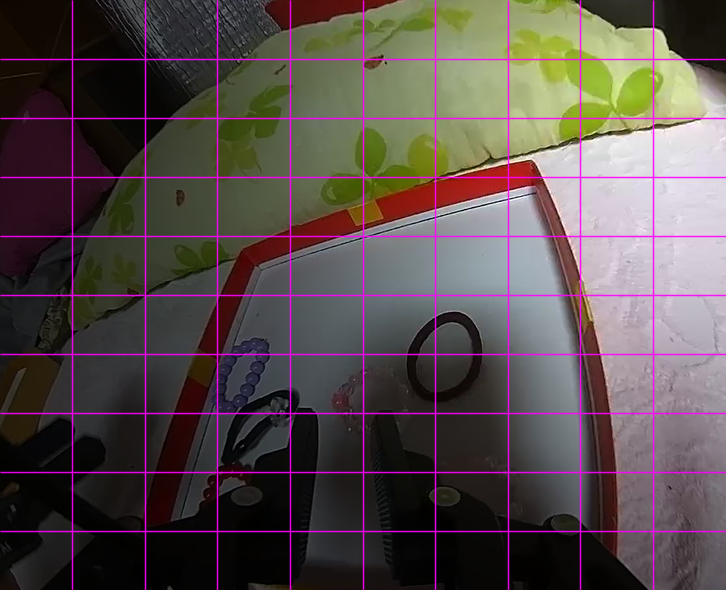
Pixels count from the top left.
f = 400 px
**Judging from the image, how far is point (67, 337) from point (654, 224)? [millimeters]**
839 mm

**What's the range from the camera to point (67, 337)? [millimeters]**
588 mm

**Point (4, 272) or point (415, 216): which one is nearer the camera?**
Point (415, 216)

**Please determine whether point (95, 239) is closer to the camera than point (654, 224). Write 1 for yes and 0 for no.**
0

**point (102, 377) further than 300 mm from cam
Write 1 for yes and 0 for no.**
1

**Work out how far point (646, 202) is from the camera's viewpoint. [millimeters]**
229 mm

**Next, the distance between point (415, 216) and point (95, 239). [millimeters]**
512 mm

